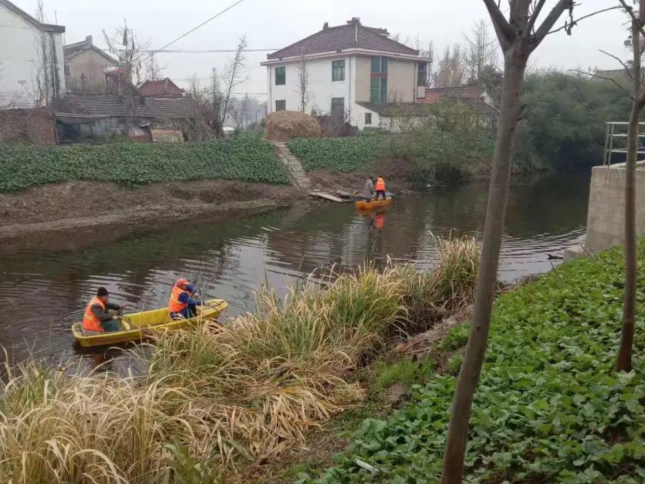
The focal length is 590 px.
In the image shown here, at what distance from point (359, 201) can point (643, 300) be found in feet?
61.3

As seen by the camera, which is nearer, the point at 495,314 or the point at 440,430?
the point at 440,430

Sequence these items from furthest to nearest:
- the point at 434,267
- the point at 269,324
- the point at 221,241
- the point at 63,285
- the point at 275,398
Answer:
the point at 221,241
the point at 63,285
the point at 434,267
the point at 269,324
the point at 275,398

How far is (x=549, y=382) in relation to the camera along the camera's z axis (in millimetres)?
4649

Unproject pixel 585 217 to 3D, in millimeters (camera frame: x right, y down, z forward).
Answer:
(10622, -998, 24084)

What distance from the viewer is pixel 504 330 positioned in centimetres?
673

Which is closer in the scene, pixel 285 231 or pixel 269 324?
pixel 269 324

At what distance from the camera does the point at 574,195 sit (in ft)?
99.8

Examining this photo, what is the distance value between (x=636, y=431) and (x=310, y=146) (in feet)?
94.6

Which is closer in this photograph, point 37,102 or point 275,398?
point 275,398

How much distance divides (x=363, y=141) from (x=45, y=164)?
17.1 meters

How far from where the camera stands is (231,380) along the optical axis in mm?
6728

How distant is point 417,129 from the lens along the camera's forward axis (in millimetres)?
33571

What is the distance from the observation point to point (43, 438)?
436 centimetres

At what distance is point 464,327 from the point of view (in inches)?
287

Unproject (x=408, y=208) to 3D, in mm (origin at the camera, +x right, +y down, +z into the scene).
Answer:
(3811, -1501, 26327)

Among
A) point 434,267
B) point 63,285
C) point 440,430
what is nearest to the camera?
point 440,430

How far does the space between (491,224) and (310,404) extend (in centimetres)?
388

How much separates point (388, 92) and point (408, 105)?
653cm

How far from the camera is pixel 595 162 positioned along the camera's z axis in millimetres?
44341

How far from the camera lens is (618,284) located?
760 centimetres

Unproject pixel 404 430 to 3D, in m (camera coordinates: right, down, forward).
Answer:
(0.65, 1.49, 4.73)

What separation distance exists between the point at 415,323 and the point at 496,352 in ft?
10.6
